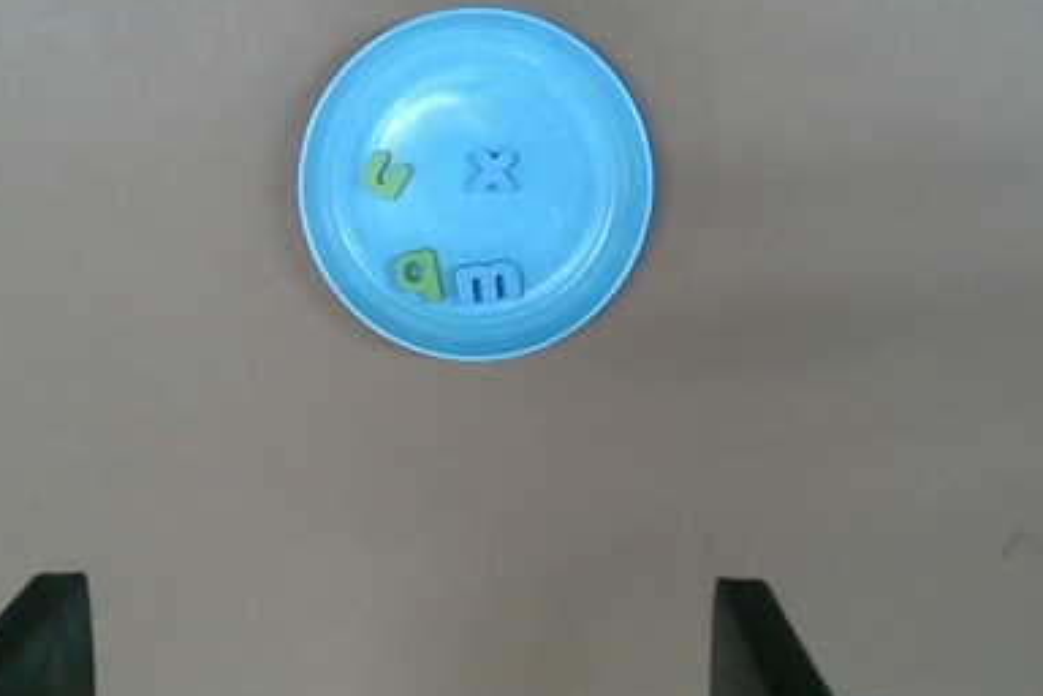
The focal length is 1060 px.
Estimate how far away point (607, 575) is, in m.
0.660
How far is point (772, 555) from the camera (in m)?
0.661
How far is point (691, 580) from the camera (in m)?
0.662
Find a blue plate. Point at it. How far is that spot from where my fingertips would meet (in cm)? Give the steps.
Where the fingertips would meet: pixel (401, 638), depth ≈ 16.4 cm
Blue plate: pixel (601, 96), depth ≈ 59.8 cm
Forward = object depth − fingertip depth = 59.8 − 16.4 = 43.4 cm
Right of the fingertips ≈ 8.6 cm
Down from the fingertips ≈ -14.4 cm
Distance = √(forward² + right² + down²) = √(43.4² + 8.6² + (-14.4)²) = 46.5 cm
